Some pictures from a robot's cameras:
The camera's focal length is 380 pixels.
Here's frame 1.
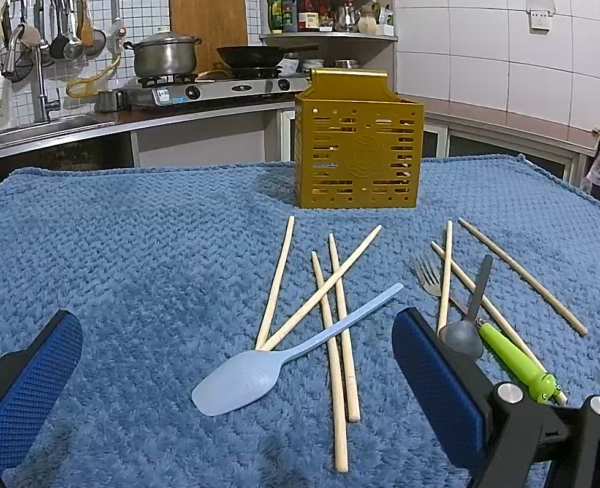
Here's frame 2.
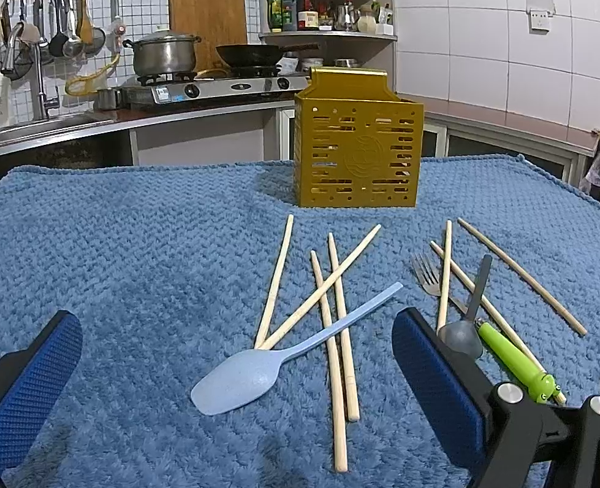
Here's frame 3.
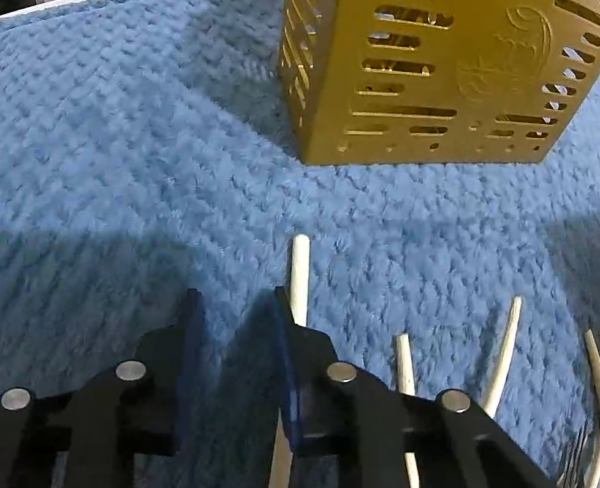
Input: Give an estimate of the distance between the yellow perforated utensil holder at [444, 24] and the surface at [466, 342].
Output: 0.114 m.
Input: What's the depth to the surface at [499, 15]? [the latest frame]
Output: 0.103 m.
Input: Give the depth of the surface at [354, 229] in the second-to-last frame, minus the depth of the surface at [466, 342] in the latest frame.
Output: 0.272 m.
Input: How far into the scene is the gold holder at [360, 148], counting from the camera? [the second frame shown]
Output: 0.430 m.
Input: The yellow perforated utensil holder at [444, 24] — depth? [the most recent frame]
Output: 0.107 m.
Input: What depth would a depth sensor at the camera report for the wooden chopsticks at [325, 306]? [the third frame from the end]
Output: 0.279 m.
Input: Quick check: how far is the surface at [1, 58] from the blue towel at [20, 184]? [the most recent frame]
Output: 0.128 m.
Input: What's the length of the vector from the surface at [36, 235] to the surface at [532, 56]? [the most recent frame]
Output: 0.216 m.
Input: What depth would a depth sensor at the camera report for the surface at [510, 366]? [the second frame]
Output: 0.220 m.
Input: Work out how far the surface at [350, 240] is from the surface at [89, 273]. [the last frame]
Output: 0.100 m.
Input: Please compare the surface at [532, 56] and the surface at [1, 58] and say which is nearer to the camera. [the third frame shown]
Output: The surface at [532, 56].
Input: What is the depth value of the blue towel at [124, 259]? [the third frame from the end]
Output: 0.329 m.
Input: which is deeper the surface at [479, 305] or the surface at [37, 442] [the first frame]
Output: The surface at [479, 305].
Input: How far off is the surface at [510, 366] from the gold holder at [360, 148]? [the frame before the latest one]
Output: 0.295 m.
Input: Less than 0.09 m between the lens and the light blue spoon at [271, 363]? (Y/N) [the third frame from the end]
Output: N.
